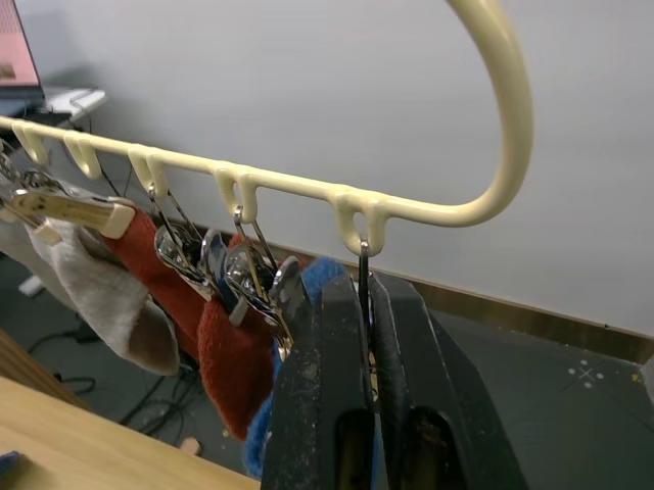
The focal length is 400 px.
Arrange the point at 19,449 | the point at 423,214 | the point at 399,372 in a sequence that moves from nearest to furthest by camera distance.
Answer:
the point at 399,372 → the point at 423,214 → the point at 19,449

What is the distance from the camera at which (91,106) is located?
0.932 meters

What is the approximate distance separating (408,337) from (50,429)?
1.261ft

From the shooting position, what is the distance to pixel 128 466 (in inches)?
12.15

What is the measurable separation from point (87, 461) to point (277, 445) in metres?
0.344

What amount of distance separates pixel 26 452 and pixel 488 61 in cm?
41.5

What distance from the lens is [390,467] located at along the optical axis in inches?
2.51

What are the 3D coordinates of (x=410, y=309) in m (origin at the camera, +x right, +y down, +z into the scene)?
(0.016, 0.013, 0.078)

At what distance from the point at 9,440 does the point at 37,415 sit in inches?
0.91

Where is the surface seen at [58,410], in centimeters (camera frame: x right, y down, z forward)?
(-23.5, 14.6, 34.4)

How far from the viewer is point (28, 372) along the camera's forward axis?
545 millimetres

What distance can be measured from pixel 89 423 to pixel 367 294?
1.141ft

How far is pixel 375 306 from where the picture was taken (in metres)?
0.086

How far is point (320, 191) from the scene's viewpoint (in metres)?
0.116

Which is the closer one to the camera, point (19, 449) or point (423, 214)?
point (423, 214)

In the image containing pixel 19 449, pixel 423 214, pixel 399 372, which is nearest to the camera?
pixel 399 372

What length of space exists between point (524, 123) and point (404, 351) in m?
0.052

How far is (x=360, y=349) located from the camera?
0.068 meters

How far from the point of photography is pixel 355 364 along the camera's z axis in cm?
6.5

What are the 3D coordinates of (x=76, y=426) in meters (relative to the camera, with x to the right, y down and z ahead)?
(-0.212, 0.154, 0.332)

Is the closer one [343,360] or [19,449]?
[343,360]

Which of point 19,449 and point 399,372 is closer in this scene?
point 399,372

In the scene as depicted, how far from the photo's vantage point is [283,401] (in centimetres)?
6.1
